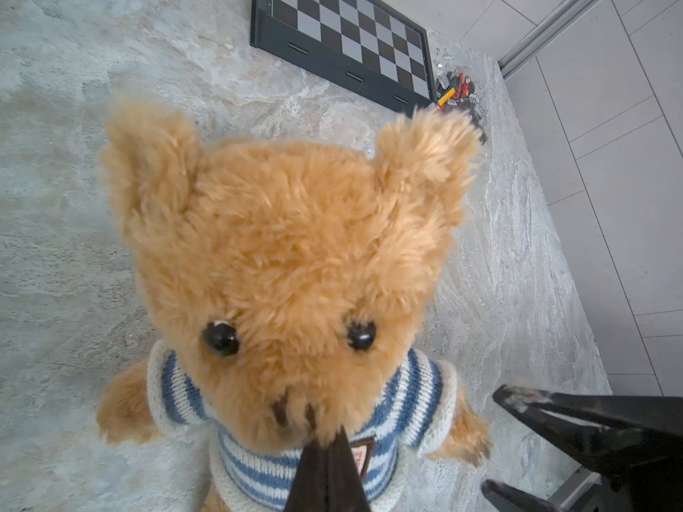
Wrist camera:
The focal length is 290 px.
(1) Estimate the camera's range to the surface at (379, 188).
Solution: approximately 9.4 cm
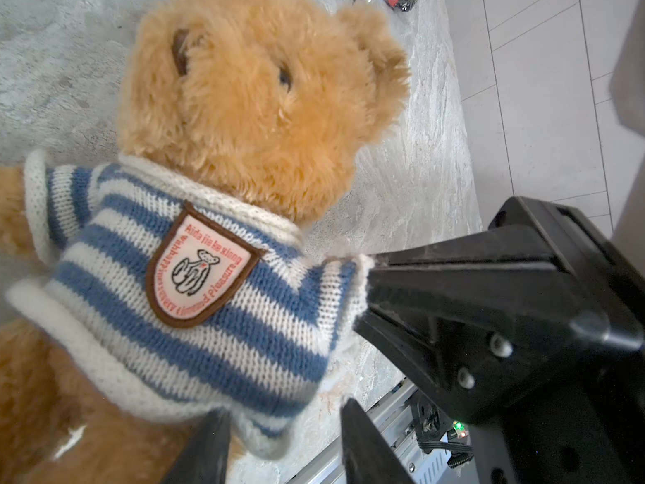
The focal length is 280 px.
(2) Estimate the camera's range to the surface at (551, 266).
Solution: approximately 10.0 cm
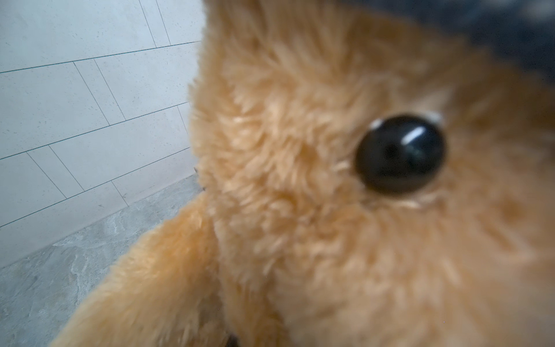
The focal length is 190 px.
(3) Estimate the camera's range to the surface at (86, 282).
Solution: approximately 36.9 cm
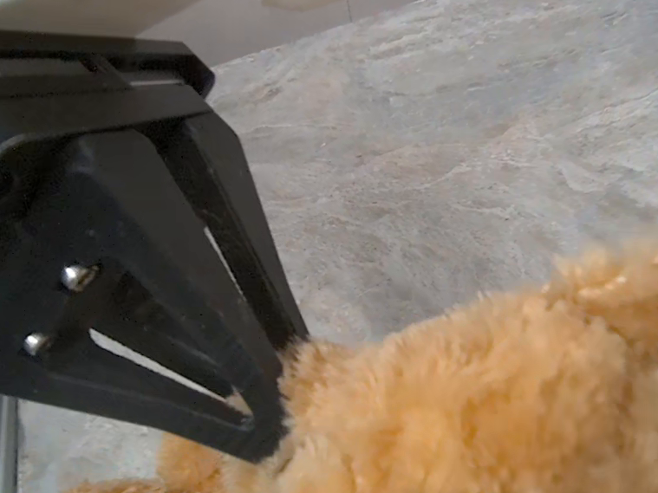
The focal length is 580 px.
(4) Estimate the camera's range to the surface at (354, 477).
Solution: approximately 9.0 cm
